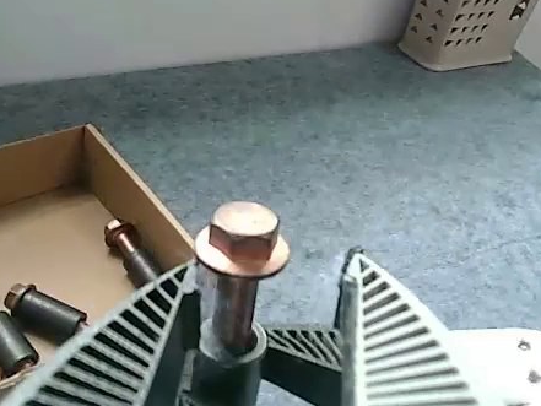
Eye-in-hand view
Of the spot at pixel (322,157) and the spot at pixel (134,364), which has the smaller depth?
Of the spot at pixel (322,157) and the spot at pixel (134,364), the camera is closer to the spot at pixel (134,364).

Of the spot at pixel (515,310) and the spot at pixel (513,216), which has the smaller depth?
Of the spot at pixel (515,310) and the spot at pixel (513,216), the camera is closer to the spot at pixel (515,310).

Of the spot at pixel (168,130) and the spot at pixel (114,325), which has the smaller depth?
Of the spot at pixel (168,130) and the spot at pixel (114,325), the camera is closer to the spot at pixel (114,325).

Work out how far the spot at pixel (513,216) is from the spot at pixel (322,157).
Measured point to point, the spot at pixel (513,216) and the spot at pixel (322,157) are 16 cm apart.

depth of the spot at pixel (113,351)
The image puts the spot at pixel (113,351) at a depth of 10 cm.

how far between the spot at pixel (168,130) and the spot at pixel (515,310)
A string stretched from the spot at pixel (168,130) to the spot at pixel (515,310) would measure 30 cm.

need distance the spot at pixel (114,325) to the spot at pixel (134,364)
The real-world distance between the spot at pixel (114,325) and the spot at pixel (134,364) is approximately 1 cm.

